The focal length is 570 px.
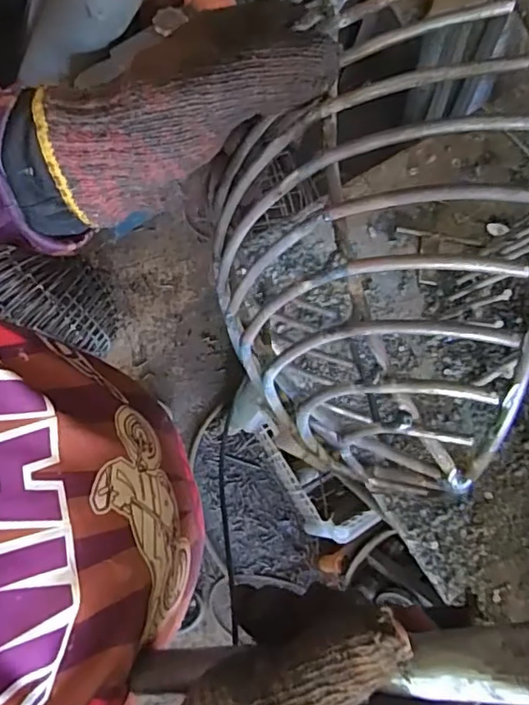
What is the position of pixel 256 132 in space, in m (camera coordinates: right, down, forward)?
(-0.007, -0.099, 0.253)

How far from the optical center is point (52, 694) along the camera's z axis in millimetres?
263

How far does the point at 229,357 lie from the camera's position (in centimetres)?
136.1

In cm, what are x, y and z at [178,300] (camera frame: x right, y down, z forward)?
(-23.4, -13.3, 140.1)

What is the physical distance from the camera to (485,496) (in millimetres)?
465

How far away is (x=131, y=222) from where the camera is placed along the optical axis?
1.40 meters

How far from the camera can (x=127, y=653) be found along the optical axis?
0.971 ft

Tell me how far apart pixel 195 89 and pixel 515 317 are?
0.37 meters

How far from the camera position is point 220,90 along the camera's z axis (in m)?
0.23

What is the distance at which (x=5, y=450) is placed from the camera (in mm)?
252

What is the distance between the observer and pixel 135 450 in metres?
0.32

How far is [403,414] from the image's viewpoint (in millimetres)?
222

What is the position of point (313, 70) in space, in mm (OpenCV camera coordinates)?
(15, -107, 216)
